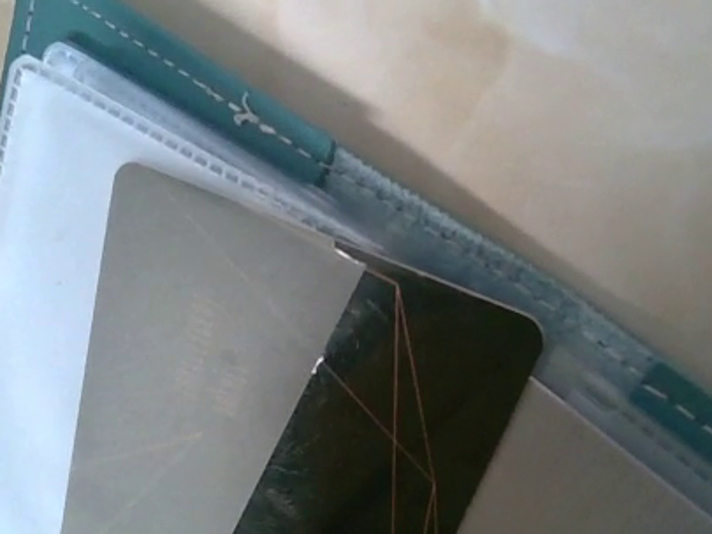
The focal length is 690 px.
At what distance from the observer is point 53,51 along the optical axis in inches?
3.81

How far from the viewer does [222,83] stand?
0.295 feet

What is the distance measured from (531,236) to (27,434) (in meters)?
0.09

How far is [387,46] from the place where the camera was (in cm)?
8.6

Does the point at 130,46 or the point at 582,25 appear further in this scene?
the point at 130,46

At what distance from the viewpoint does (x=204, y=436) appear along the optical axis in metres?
0.09

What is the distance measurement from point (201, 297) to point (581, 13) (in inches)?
2.12

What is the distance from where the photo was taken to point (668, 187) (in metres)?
0.07

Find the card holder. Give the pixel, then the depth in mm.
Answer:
(178, 76), 92 mm

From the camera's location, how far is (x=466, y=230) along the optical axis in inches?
3.18

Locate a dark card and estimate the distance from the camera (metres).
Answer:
(433, 397), 0.079 metres

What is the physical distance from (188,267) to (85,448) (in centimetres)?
3.8

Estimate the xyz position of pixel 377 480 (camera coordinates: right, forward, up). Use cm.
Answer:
(0.3, 8.3, -2.6)

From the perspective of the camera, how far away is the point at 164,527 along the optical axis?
0.10 meters

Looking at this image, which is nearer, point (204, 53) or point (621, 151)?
point (621, 151)

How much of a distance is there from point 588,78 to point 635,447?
0.04 m

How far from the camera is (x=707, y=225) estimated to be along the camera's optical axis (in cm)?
7.1

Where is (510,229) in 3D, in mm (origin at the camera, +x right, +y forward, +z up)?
(18, 81, 4)
